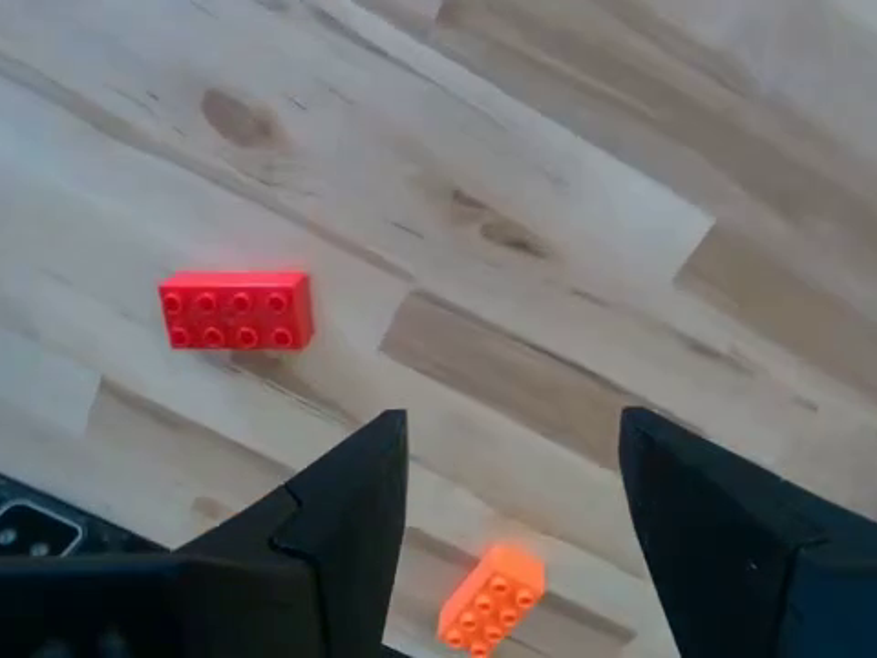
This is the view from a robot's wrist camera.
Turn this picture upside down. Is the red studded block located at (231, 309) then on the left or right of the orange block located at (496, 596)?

right

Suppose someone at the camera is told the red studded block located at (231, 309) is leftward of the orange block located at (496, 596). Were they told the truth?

yes

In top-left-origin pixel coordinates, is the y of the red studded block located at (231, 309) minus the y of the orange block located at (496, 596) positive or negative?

negative

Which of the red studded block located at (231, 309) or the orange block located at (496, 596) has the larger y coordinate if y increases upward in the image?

the red studded block

